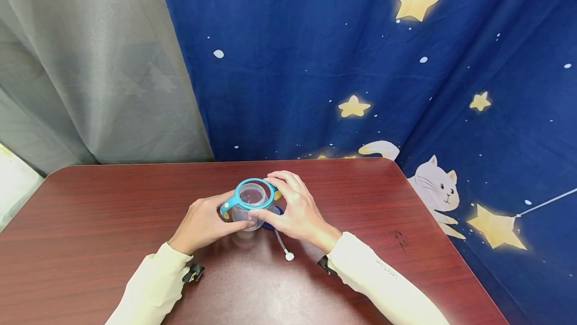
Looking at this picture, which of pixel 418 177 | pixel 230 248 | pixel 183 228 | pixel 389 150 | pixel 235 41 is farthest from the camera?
pixel 389 150

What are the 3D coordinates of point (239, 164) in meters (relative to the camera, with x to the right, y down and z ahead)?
(-0.163, 0.007, 0.644)

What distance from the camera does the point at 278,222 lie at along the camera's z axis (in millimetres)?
344

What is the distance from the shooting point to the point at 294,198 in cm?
34.8

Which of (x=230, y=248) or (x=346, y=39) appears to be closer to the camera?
(x=346, y=39)

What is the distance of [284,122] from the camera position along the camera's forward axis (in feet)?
1.82

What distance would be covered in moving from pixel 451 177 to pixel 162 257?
63.0 centimetres

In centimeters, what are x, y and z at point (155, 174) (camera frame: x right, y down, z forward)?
(-37.3, 3.6, 57.2)

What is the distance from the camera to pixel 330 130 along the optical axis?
61.1 centimetres

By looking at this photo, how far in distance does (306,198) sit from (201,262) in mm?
280

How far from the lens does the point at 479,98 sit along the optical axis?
1.486 feet

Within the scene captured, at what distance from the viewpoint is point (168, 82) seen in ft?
1.49

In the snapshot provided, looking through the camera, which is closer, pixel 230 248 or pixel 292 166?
pixel 230 248

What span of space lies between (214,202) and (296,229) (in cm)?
15.0

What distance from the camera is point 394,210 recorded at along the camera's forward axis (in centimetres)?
58.6

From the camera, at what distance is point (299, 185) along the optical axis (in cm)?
37.3

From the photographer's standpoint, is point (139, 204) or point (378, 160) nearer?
point (139, 204)

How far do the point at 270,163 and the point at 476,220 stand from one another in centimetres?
53.2

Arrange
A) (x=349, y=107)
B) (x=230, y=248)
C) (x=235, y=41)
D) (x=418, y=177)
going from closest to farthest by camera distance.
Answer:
(x=235, y=41) → (x=230, y=248) → (x=349, y=107) → (x=418, y=177)

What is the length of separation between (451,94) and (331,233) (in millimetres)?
491

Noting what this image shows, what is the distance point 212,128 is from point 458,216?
2.124ft

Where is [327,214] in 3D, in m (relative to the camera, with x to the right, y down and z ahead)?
(0.087, 0.152, 0.551)

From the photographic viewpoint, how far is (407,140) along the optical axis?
0.68 meters
